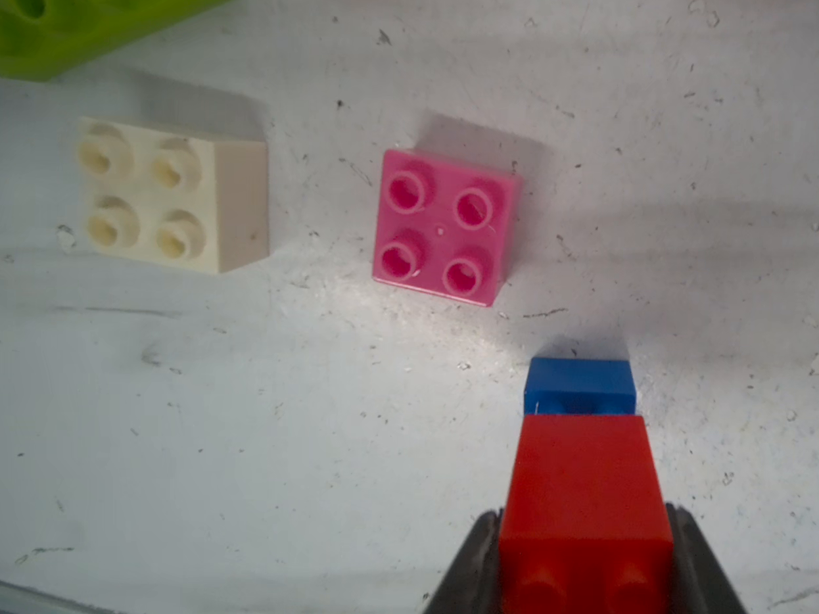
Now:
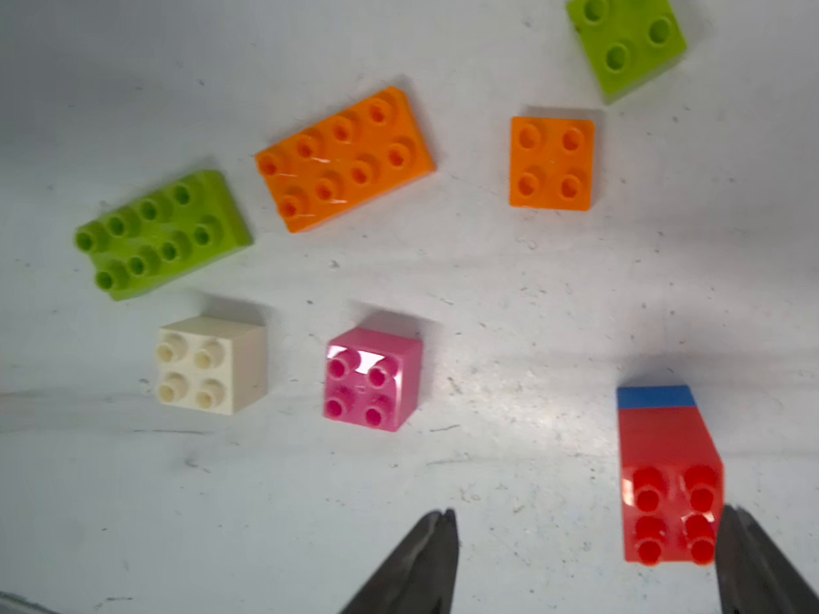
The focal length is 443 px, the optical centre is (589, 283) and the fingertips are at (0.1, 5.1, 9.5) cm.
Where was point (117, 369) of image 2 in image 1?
[21, 209]
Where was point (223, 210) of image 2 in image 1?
out of view
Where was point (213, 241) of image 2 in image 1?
out of view
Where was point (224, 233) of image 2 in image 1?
out of view
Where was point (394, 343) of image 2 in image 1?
[487, 168]
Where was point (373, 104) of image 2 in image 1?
out of view
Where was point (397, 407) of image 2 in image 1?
[496, 266]
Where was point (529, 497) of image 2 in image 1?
[657, 413]
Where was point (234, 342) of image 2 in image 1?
[217, 148]
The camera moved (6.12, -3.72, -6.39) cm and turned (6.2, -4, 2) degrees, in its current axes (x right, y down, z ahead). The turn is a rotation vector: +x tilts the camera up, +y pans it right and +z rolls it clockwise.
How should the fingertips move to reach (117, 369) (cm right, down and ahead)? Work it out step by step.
In image 1: (21, 209)
Lens distortion: small, but non-square pixels can throw off triangulation
Estimated depth ≈ 20.0 cm
Right of the camera ≈ -21.4 cm
Down from the camera ≈ 3.6 cm
Offset = (right, down, depth) - fingertips = (-21.4, 3.6, 20.0) - (0.1, 5.1, 9.5) = (-21.5, -1.5, 10.5) cm
Would closing now pinch that exact spot? no
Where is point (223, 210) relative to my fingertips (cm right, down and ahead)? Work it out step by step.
In image 1: out of view, so can't triangulate
Estimated depth ≈ 17.9 cm
Right of the camera ≈ -14.8 cm
Down from the camera ≈ -2.8 cm
Offset = (right, down, depth) - fingertips = (-14.8, -2.8, 17.9) - (0.1, 5.1, 9.5) = (-14.9, -7.9, 8.4) cm
Would closing now pinch that exact spot? no
